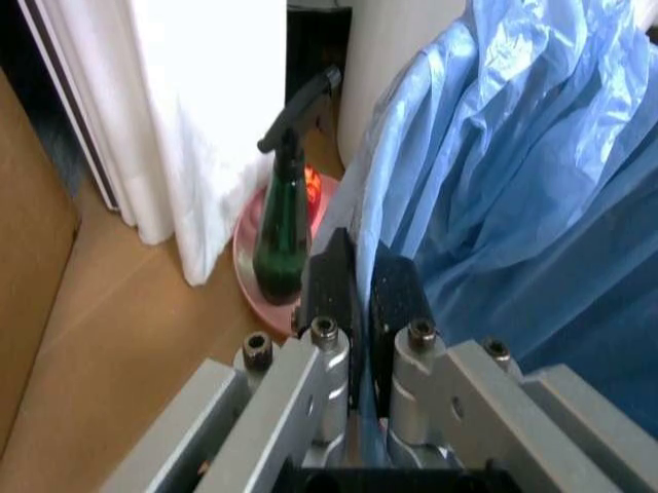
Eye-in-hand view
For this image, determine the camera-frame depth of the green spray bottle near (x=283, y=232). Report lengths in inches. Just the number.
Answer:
15.2
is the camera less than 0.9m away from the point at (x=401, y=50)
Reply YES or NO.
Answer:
YES
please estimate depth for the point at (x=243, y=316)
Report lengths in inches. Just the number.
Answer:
17.5
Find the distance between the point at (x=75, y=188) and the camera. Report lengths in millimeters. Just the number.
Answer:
483
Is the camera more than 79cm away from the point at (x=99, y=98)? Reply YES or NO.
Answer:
NO
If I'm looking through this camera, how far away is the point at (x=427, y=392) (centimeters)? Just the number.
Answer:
8.4
